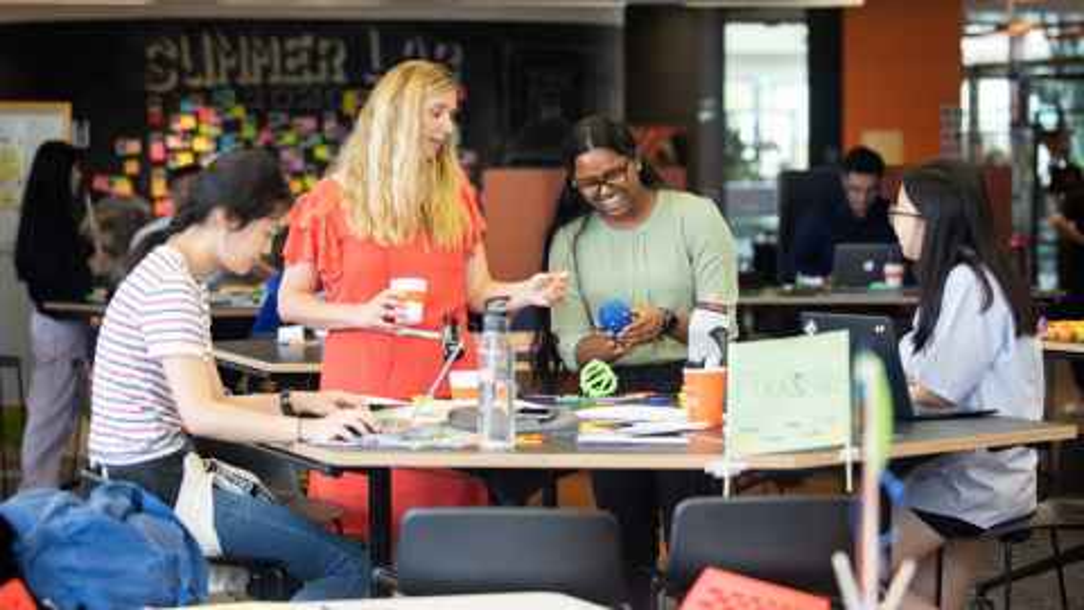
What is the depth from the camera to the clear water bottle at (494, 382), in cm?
403.9
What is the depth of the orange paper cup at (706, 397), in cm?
425.4
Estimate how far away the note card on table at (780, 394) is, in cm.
376.6
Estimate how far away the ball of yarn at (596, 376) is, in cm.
483.2
